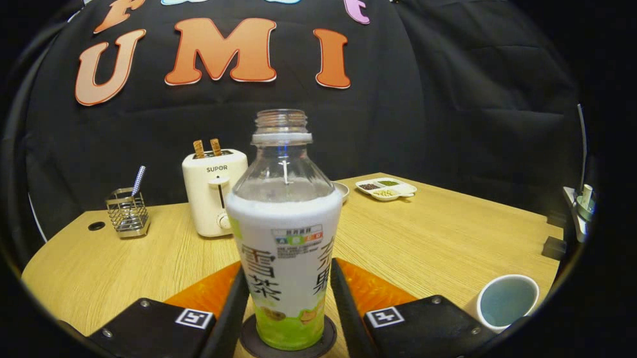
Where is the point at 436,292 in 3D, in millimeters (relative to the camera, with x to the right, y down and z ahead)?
(157, 163, 200)

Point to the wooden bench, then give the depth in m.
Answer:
[453,238], 0.316 m

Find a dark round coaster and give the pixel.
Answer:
(259, 346)

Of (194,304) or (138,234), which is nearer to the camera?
(194,304)

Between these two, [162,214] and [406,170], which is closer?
[162,214]

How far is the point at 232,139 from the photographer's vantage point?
0.550 metres

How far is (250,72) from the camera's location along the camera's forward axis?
52.9 cm

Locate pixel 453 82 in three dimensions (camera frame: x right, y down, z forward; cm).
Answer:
(78.7, -60.6, 89.2)

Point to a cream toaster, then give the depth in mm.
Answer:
(212, 192), 299 mm

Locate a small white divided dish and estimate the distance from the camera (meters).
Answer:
(387,188), 0.571 meters

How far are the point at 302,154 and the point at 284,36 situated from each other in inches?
27.90

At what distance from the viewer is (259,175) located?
0.096m

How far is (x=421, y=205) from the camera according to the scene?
46.5cm

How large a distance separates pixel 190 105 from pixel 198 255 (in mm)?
452

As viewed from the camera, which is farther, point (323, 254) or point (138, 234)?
point (138, 234)

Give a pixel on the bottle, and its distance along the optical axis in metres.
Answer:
(285, 238), 0.087 metres

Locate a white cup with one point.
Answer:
(507, 301)

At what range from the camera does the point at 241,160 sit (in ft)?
1.067

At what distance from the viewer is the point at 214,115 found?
509 mm

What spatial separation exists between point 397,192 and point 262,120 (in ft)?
1.669

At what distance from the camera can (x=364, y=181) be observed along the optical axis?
2.106 feet

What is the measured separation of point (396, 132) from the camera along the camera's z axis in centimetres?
93.1

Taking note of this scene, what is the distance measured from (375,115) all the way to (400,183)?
39.0cm
